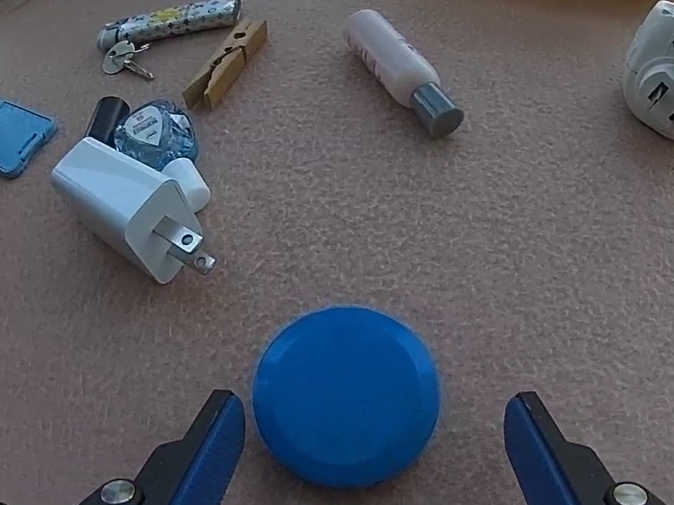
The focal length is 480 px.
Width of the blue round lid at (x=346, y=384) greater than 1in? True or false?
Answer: true
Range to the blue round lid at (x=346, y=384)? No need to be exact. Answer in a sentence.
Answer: I'd estimate 5in.
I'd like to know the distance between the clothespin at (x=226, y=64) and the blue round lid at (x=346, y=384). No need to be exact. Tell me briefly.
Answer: approx 6in
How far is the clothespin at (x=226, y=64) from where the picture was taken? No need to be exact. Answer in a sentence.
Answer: It's about 7in away.
